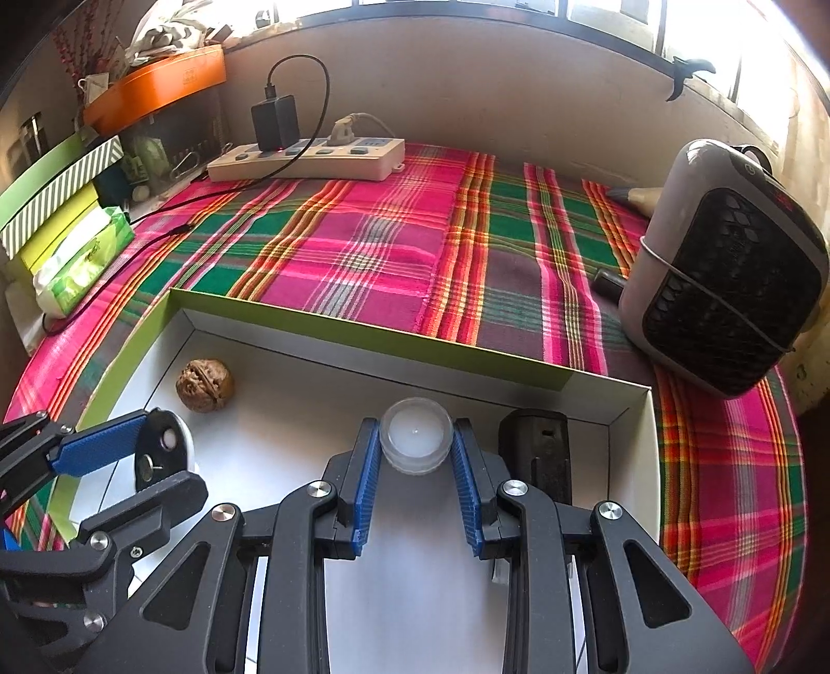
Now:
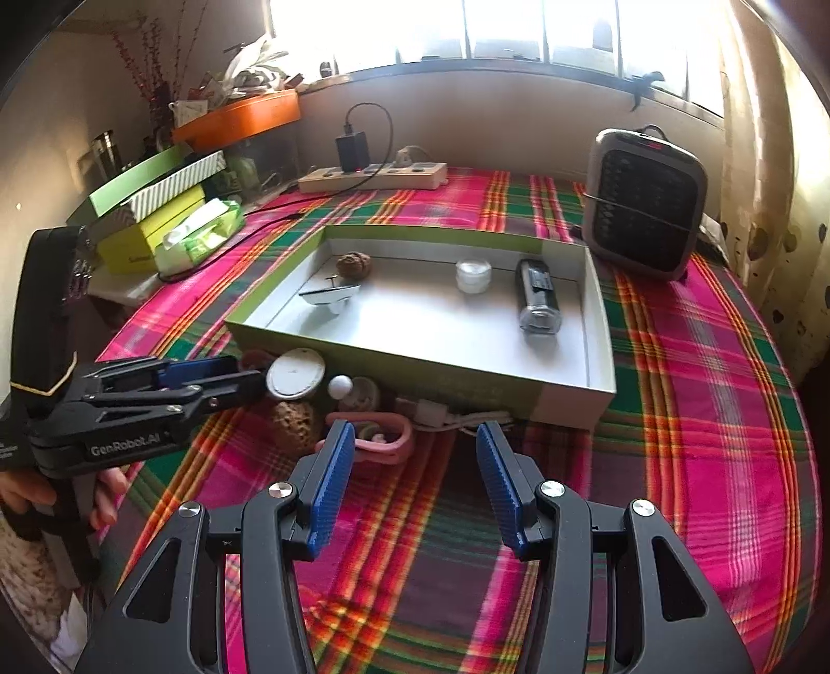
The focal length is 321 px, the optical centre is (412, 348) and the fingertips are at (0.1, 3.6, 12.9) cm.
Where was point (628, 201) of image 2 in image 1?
[717, 281]
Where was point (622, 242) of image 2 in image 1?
[681, 343]
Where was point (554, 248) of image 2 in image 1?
[587, 384]
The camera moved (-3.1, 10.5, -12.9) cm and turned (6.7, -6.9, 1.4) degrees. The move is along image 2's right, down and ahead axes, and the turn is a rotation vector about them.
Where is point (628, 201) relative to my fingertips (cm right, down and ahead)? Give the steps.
Match in image 1: (717, 281)
Lens distortion: too large to triangulate
Estimated depth: about 21.0 cm
Right of the camera: about 18.9 cm
Down from the camera: about -12.8 cm
From the fingertips = (right, down, depth) - fingertips = (18.9, -12.8, 21.0) - (0.1, 3.6, 12.9) = (18.8, -16.4, 8.1) cm
Is that point where the fingertips would close? no
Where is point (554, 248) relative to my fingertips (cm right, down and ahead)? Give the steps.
Match in image 1: (587, 384)
Lens distortion: too large to triangulate
Estimated depth: about 23.0 cm
Right of the camera: about 11.4 cm
Down from the camera: about -8.0 cm
From the fingertips = (right, down, depth) - fingertips = (11.4, -8.0, 23.0) - (0.1, 3.6, 12.9) = (11.3, -11.6, 10.1) cm
Is that point where the fingertips would close? no
